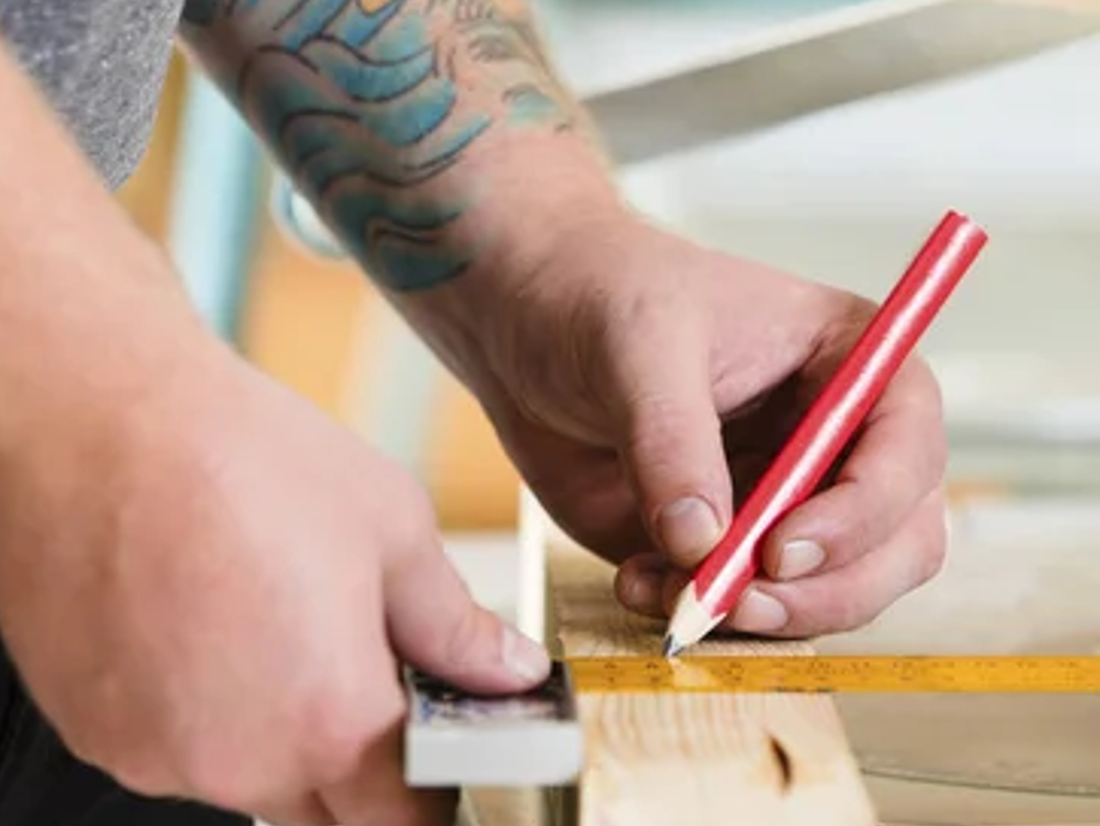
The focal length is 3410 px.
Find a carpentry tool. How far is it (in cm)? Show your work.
Position in the image: (828, 426)
Endpoints: (670, 651), (970, 223)
Span in pixels = sqrt((970 - 670)^2 + (651 - 223)^2) = 523 px
Real span: about 14.5 cm
Distance = focal length * real span / span in pixels = 3410 * 14.5 / 523 = 94.5 cm
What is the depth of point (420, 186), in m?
1.064
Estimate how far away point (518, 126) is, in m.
1.062
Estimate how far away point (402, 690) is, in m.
0.772
